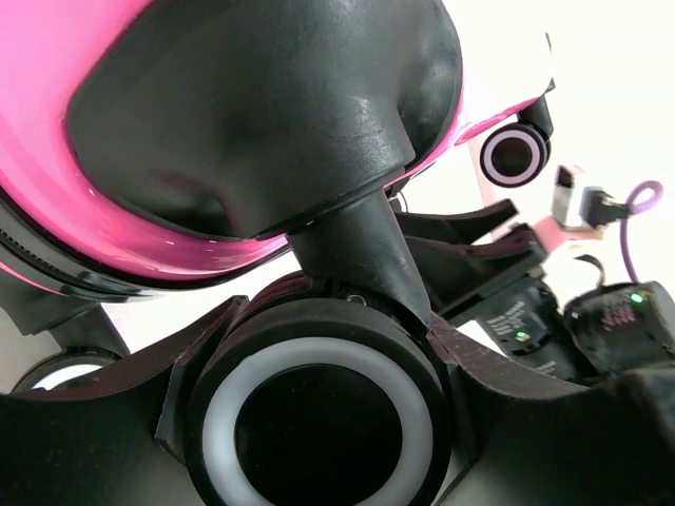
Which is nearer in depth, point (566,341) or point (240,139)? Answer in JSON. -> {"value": "point (240,139)"}
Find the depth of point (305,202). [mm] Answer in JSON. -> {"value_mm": 97}
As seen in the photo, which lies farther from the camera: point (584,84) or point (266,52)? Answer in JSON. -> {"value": "point (584,84)"}
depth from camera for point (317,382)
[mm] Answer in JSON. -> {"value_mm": 81}
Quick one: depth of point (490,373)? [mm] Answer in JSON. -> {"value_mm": 77}
